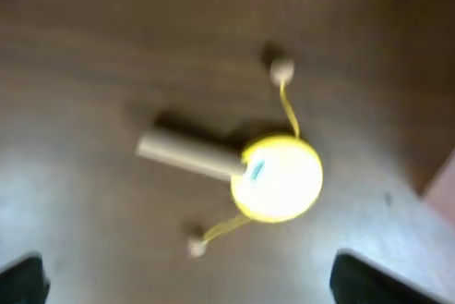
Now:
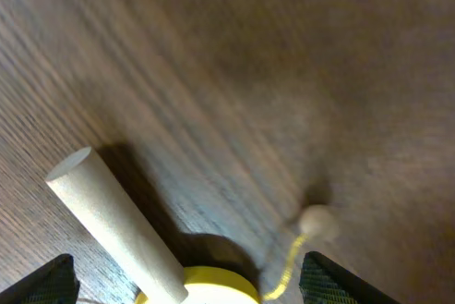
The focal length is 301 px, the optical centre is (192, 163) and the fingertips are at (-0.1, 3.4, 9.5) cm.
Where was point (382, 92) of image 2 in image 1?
out of view
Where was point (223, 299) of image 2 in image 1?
[271, 152]
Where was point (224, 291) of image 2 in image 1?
[268, 147]
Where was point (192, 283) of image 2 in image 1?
[246, 156]
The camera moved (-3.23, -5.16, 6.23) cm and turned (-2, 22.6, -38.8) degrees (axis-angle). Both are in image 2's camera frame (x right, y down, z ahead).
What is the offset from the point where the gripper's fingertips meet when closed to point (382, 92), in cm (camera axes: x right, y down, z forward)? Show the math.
Match in image 1: out of view, so can't triangulate
Depth by eye ≈ 8.9 cm
Right of the camera = (x - centre x) × depth / focal length = (382 - 192) × 8.9 / 301 = 5.6 cm
Down from the camera = (y - centre y) × depth / focal length = (92 - 163) × 8.9 / 301 = -2.1 cm
From the fingertips = (right, down, depth) - fingertips = (5.6, -2.1, 8.9) - (-0.1, 3.4, 9.5) = (5.7, -5.5, -0.6) cm
Is that point where the fingertips would close? no
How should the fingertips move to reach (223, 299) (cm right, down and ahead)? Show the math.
Match in image 1: (271, 152)
Lens distortion: small
Corrected for the turn = (271, 152) rotated by (2, -22.6, 38.8) degrees = (152, 155)
Parallax in y = 155 - 299 = -144 px
Pixels from centre = 155 - 163 = -8 px
Depth = (focal length × move down - pixels from centre × move ahead) / parallax = (301 × (-5.16) - (-8) × 6.23) / (-144) = (-1553.16 - (-49.84)) / (-144) = -1503.32 / (-144) = 10.4 cm
Right of the camera = (x - centre x) × depth / focal length = (223 - 192) × 10.4 / 301 = 1.1 cm
Down from the camera = (y - centre y) × depth / focal length = (299 - 163) × 10.4 / 301 = 4.7 cm
From the fingertips = (right, down, depth) - fingertips = (1.1, 4.7, 10.4) - (-0.1, 3.4, 9.5) = (1.2, 1.3, 0.9) cm
Is that point where the fingertips would close? maybe
